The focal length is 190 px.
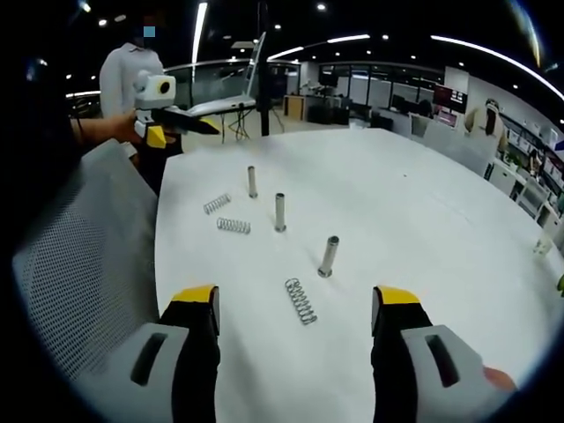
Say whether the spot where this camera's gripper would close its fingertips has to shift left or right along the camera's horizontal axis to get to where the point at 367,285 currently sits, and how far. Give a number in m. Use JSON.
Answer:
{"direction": "right", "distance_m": 0.085}

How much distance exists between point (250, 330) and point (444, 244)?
316mm

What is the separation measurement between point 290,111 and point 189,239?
468.4cm

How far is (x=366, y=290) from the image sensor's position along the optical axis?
18.6 centimetres

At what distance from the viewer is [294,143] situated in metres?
0.623

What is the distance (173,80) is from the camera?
23.0 centimetres

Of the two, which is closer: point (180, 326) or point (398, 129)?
point (180, 326)

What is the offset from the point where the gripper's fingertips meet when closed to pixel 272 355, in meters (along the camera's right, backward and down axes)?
(-0.020, -0.004, 0.070)

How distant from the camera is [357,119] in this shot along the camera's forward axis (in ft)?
13.830

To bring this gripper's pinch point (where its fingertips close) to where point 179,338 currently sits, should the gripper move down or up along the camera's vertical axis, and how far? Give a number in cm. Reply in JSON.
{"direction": "up", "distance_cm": 1.9}

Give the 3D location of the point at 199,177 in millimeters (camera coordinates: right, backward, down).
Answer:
(-221, -414, -77)

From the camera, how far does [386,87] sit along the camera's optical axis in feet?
12.448

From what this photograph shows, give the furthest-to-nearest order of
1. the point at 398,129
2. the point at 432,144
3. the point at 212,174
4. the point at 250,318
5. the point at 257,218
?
the point at 398,129, the point at 432,144, the point at 212,174, the point at 257,218, the point at 250,318

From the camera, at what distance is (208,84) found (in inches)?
156.58

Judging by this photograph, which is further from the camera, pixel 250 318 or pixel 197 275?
pixel 197 275

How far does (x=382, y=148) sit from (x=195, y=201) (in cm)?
67.0

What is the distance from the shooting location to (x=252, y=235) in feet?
0.855

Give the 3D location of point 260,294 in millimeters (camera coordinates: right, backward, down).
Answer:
(-32, -185, 92)

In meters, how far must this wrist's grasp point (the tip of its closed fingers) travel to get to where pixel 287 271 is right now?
0.087

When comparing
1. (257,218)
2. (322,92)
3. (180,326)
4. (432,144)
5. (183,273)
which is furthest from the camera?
(322,92)

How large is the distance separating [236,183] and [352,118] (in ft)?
15.813

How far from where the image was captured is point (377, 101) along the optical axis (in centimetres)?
410.7

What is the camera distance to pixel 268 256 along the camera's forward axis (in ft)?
0.752

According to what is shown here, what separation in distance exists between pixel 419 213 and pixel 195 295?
0.378m

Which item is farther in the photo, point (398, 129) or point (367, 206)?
point (398, 129)

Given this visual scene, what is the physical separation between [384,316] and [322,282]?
0.143 meters

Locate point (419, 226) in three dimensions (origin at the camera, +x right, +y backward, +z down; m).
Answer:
(0.230, -0.273, 0.031)
